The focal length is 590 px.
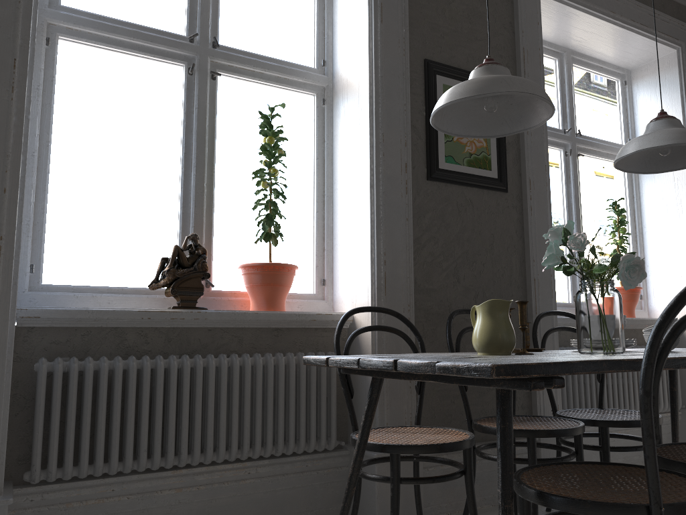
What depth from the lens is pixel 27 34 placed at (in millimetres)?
2023

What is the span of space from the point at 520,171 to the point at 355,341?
1.32 meters

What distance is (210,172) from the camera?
273 cm

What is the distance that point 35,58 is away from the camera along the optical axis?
2.39 meters

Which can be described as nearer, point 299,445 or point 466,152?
point 299,445

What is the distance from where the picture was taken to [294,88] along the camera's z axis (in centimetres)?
301

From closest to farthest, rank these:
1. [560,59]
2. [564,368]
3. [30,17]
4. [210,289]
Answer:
[564,368] → [30,17] → [210,289] → [560,59]

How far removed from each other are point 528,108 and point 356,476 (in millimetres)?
1286

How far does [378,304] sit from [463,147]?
3.16 feet

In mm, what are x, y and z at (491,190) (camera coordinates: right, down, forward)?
(636, -345, 3072)

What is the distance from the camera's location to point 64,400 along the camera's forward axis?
216 centimetres

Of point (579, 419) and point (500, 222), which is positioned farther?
point (500, 222)

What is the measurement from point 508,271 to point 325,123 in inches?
48.0

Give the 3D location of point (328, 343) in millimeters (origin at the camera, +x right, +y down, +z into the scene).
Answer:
(-184, 396, 2727)

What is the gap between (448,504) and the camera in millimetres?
2668

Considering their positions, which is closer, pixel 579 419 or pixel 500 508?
pixel 500 508

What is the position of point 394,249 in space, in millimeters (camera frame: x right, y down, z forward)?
(116, -35, 2683)

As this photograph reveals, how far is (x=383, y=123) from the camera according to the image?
2734mm

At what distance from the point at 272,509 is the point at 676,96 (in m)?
3.72

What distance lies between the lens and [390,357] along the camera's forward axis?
5.61 ft

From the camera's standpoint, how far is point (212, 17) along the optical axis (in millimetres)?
2825

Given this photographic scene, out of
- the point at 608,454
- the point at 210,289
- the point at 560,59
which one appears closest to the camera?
the point at 608,454

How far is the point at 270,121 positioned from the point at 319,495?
5.57ft
